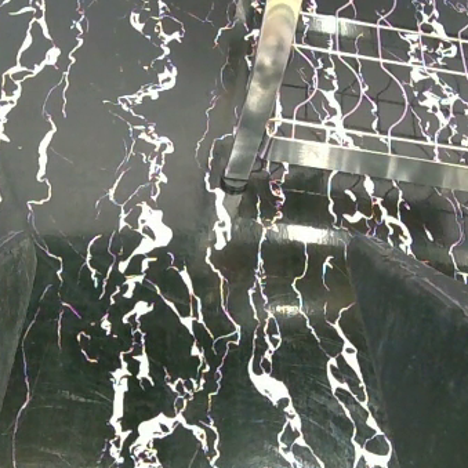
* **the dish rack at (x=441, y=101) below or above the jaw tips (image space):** above
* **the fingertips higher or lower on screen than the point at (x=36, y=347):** higher
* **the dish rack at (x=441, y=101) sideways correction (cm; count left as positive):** -23
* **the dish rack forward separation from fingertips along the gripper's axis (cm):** 30
